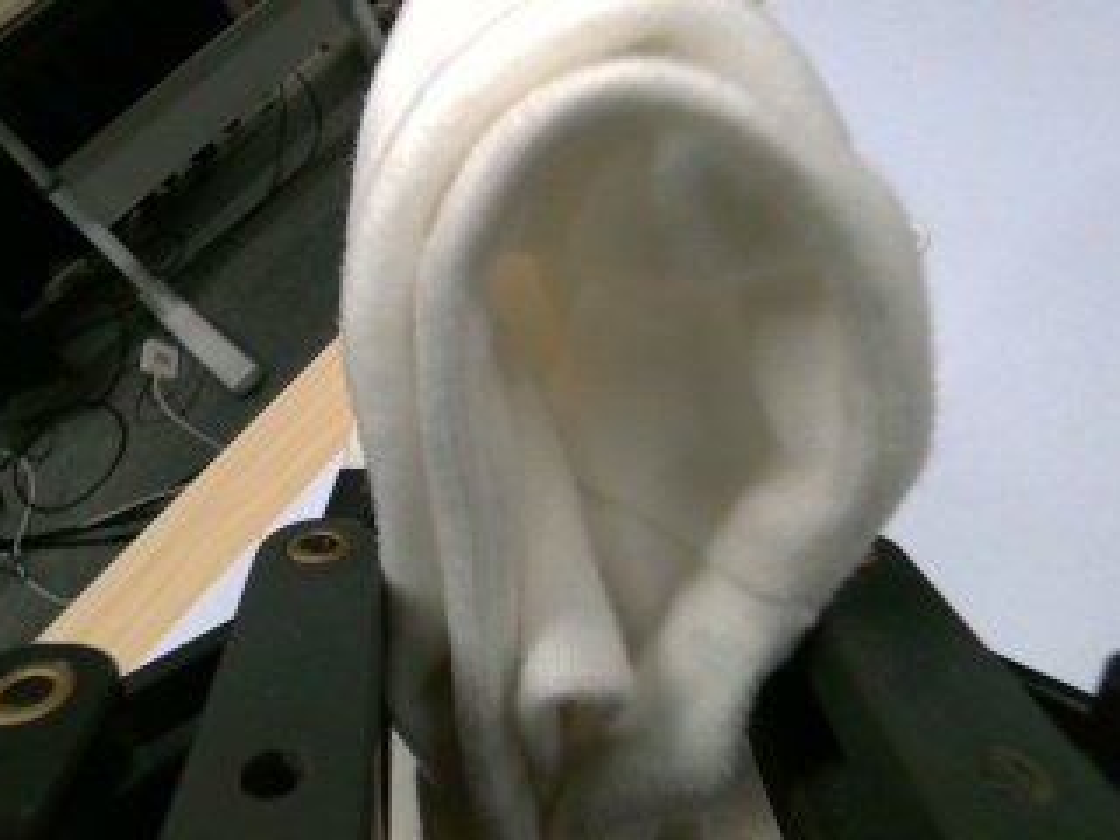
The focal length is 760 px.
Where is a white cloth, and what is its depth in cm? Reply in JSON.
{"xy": [610, 477], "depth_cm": 7.9}
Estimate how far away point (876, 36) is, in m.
0.484
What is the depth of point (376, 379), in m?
0.063
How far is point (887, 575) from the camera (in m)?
0.073
